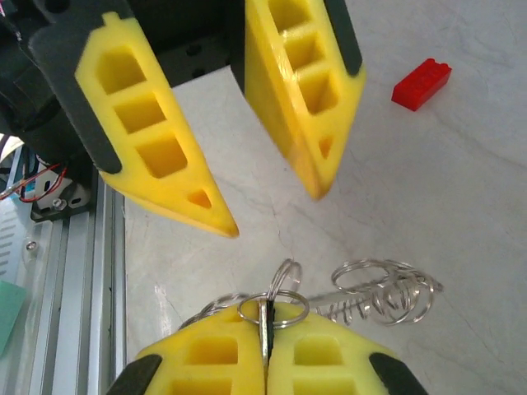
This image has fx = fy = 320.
- the small red block width, estimated: 4 cm
- farther from camera (the small red block vs the keys): the small red block
- the small red block long side: 7 cm
